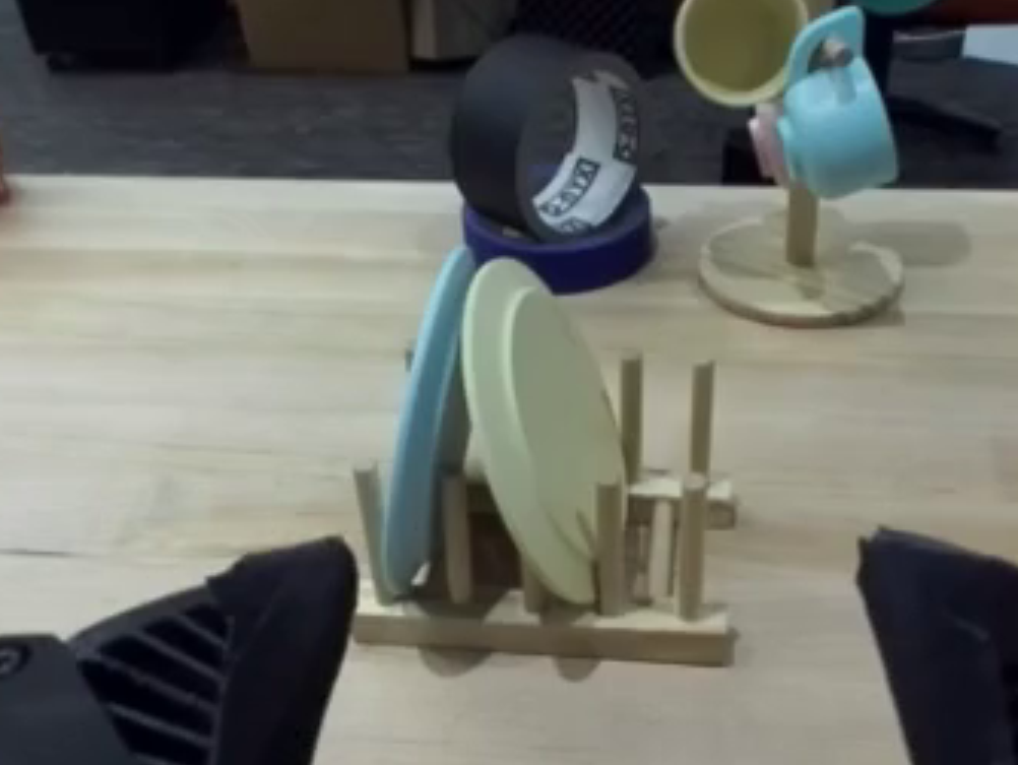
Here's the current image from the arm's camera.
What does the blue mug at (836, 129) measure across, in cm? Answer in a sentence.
To fit around the blue mug at (836, 129), the fingers should spread 4.1 centimetres.
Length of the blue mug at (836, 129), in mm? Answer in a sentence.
Tip to tip, the blue mug at (836, 129) measures about 68 millimetres.
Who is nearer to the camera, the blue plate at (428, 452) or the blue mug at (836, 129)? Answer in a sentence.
The blue plate at (428, 452) and the blue mug at (836, 129) differ in depth, and the closer of them is the blue plate.
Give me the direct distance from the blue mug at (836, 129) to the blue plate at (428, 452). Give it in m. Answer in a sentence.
The distance from the blue mug at (836, 129) to the blue plate at (428, 452) is 0.239 metres.
